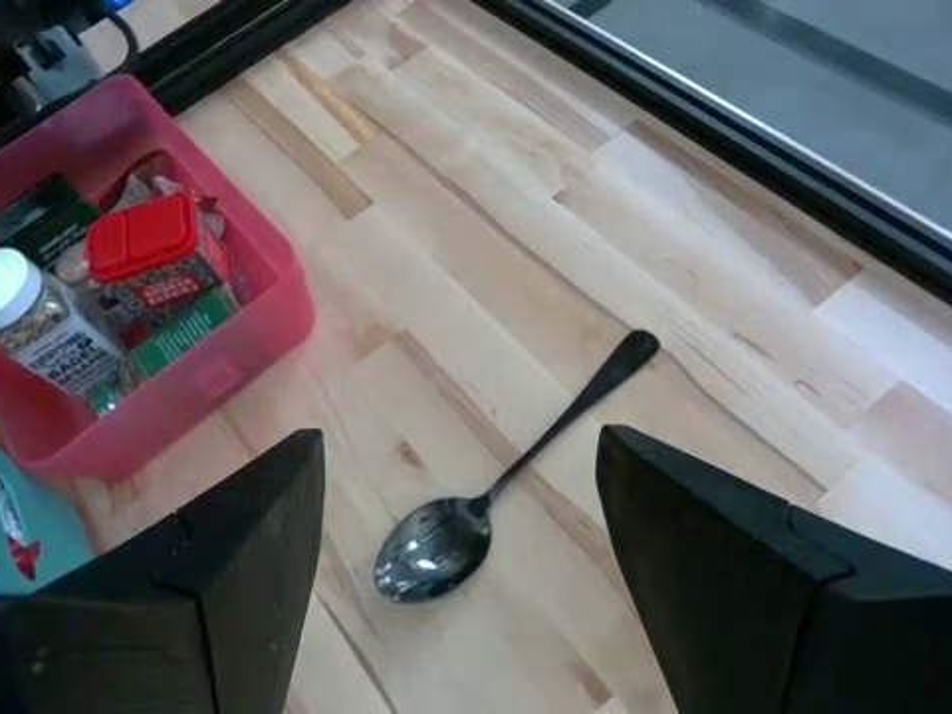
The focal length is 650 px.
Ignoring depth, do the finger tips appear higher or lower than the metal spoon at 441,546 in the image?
higher
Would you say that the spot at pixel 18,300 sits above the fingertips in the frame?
yes
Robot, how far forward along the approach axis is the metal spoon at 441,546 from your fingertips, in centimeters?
about 17.6 centimeters
